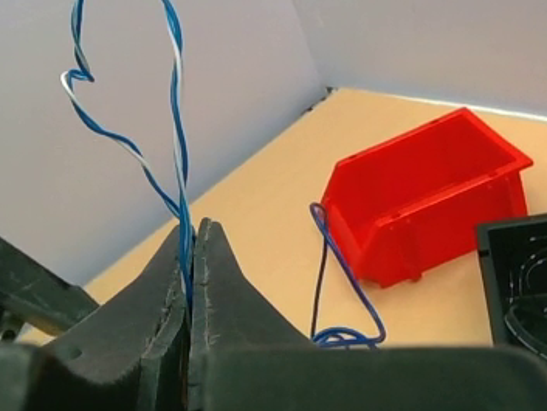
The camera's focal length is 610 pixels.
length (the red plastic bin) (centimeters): 18.5
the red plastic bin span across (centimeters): 13.1
